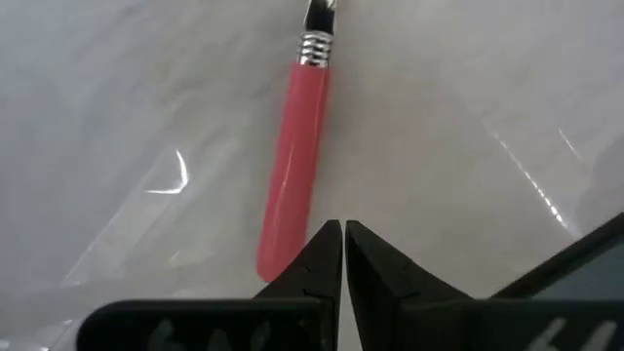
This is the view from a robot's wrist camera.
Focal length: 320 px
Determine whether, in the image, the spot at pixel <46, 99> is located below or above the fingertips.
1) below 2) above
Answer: 2
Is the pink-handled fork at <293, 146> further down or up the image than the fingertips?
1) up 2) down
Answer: 1
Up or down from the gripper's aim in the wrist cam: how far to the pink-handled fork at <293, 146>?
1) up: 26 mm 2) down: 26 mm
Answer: 1
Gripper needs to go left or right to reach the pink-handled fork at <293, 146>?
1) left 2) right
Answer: 1
